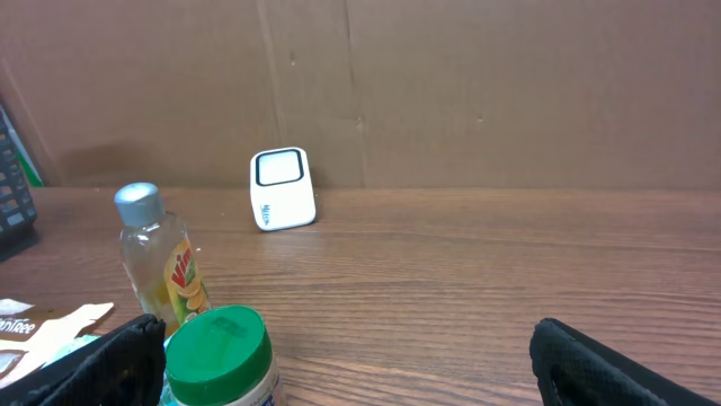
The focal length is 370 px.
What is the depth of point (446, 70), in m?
0.540
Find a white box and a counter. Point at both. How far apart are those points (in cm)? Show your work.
White box: at (282, 188), depth ≈ 53.1 cm
Counter: at (472, 294), depth ≈ 37.4 cm
Offset in the image plane ≈ 25.4 cm
Depth offset = 53.1 − 37.4 = 15.7 cm
Distance = √(offset in the image plane² + depth offset²) = √(25.4² + 15.7²) = 29.9 cm
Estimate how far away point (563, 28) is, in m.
0.480
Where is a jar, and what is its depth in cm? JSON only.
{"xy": [221, 355], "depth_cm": 22.8}
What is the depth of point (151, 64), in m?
0.673
